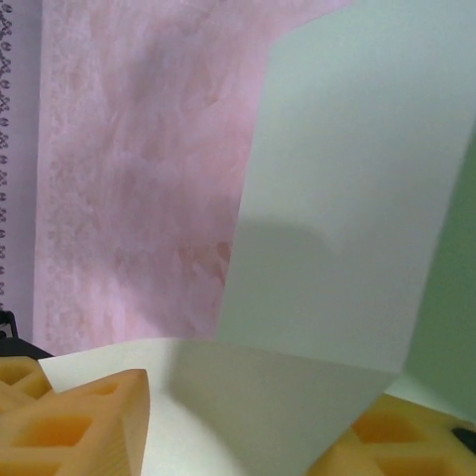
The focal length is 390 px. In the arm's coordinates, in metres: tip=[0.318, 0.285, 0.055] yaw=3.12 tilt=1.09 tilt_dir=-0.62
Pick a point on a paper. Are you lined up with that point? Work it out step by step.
Paper: pixel (374, 91)
Going straight down, the gripper lands at: (219, 389)
Gap right in the picture ~ 0.016 m
Gap up in the picture ~ 0.077 m
Picture right, in the arm's axes = (cos(yaw), sin(yaw)) = (cos(3.12), sin(3.12)) = (-1.000, 0.022)
Picture up, in the arm's axes = (-sin(yaw), cos(yaw)) = (-0.022, -1.000)
Move = gap right * picture right + gap up * picture up = 0.016 * (-1.000, 0.022) + 0.077 * (-0.022, -1.000) = (-0.018, -0.077) m
Target = tip + move = (0.318, 0.285) + (-0.018, -0.077) = (0.300, 0.208) m
Length of the move = sqrt((-0.018)**2 + (-0.077)**2) = 0.079 m
Lined up (within 0.02 m)? 0.079 >= 0.02, so no
